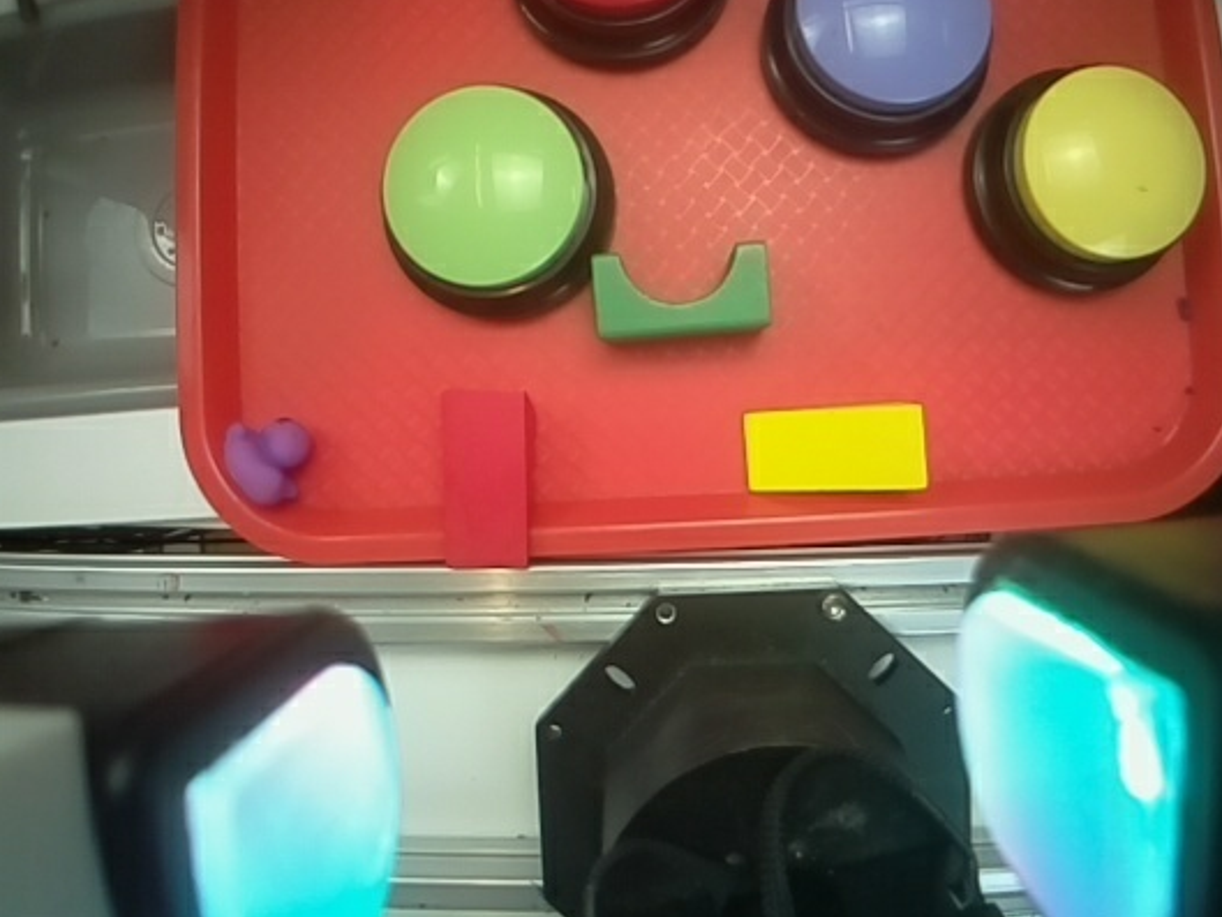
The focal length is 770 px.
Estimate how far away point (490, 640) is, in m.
0.278
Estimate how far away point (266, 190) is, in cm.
29.0
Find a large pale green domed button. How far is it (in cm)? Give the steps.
Pixel: (488, 192)
Edges: (382, 192), (601, 192)
Apparent size = 601 - 382 = 219 px
Real size: about 7.4 cm
Distance from the camera = focal length * real size / apparent size = 770 * 7.4 / 219 = 26.0 cm
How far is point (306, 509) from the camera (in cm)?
28.7
